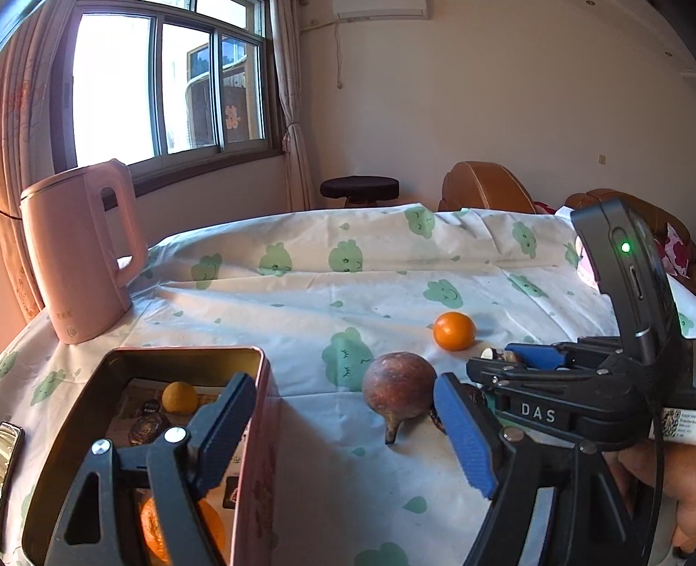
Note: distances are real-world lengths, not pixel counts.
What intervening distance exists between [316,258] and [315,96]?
7.951 feet

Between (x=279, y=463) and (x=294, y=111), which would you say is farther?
(x=294, y=111)

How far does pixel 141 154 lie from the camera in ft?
3.259

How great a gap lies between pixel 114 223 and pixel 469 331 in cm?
124.1

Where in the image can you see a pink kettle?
(77, 254)

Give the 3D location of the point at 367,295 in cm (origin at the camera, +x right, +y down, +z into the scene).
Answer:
(2.1, 1.3, 31.7)

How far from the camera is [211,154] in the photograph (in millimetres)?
1463

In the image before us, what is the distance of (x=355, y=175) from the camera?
241.6 centimetres

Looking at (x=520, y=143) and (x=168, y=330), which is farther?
(x=520, y=143)

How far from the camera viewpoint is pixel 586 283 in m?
0.331

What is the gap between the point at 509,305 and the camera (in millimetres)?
284

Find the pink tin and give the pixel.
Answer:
(254, 356)

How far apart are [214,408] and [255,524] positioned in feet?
0.227

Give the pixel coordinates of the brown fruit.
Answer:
(399,384)

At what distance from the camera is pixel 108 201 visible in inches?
31.15

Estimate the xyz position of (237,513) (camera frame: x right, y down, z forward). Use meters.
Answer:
(-0.045, 0.093, 0.081)

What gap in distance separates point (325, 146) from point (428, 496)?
2607 mm

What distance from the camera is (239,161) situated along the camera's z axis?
1609 millimetres

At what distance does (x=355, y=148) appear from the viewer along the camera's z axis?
2301 millimetres

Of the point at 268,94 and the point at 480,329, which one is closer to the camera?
the point at 480,329
